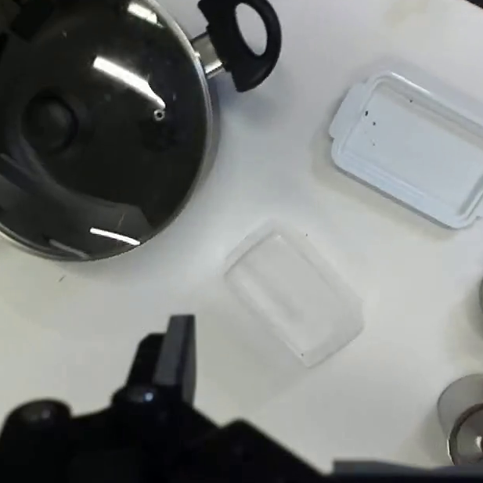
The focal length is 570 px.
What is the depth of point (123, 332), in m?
0.672
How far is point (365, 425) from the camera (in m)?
0.667
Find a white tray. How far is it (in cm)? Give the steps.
Pixel: (423, 150)
Endpoints: (388, 196), (442, 100)
Size in the image = sqrt((442 - 388)**2 + (196 - 100)**2) = 110 px
Actual size ~ 10.5 cm
Distance from the camera = focal length * actual size / size in the image = 570 * 10.5 / 110 = 54.4 cm
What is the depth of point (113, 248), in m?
0.562
